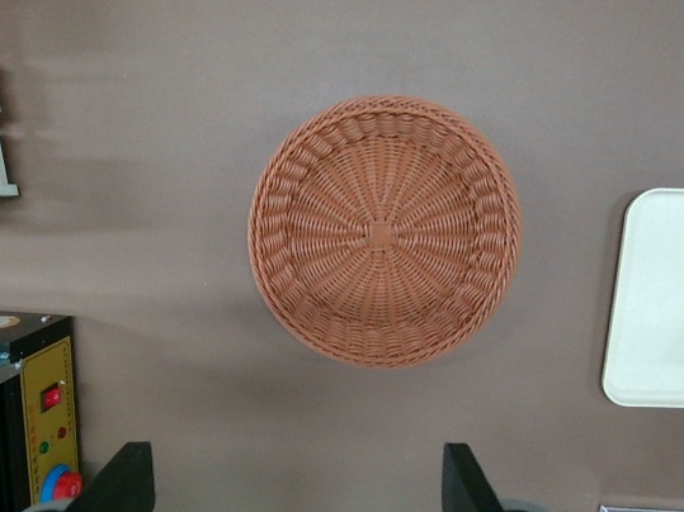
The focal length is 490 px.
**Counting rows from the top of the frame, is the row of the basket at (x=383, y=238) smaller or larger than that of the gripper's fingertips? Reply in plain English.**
The row number is smaller for the basket at (x=383, y=238).

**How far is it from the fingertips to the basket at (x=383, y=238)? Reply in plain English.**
The gap from the gripper tips to the basket at (x=383, y=238) is around 42.8 centimeters.

